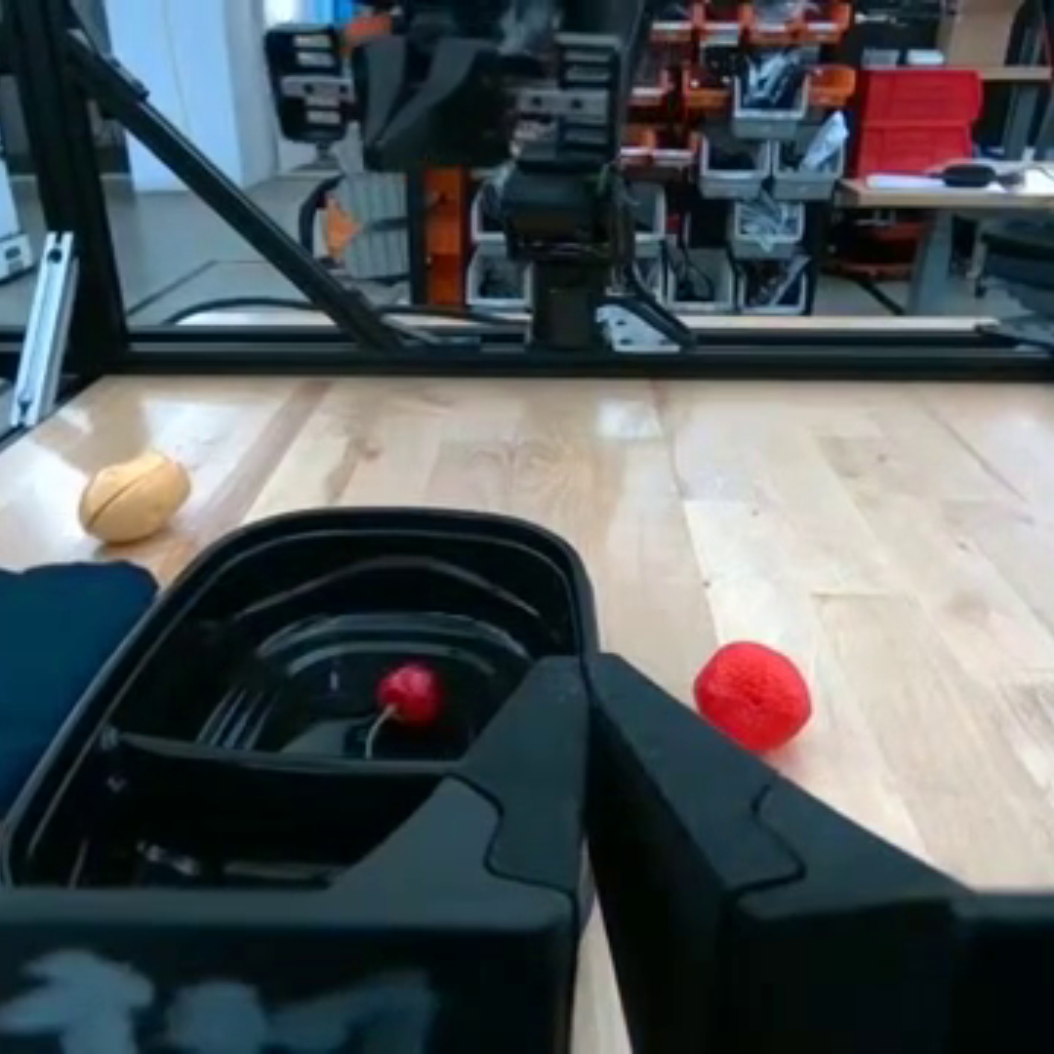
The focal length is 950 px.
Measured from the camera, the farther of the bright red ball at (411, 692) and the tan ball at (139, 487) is the tan ball.
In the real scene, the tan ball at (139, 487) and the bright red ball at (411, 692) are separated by 0.21 metres, point to point.
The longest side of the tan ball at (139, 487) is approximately 0.06 metres.
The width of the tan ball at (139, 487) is 0.04 metres.
